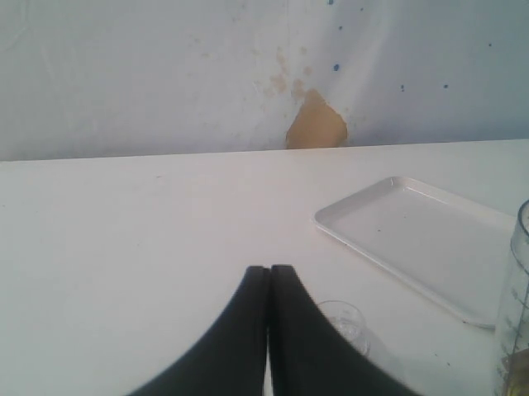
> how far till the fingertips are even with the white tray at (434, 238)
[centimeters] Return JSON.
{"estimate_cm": 30.5}
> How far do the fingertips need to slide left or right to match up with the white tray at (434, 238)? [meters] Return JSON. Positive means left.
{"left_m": -0.190}
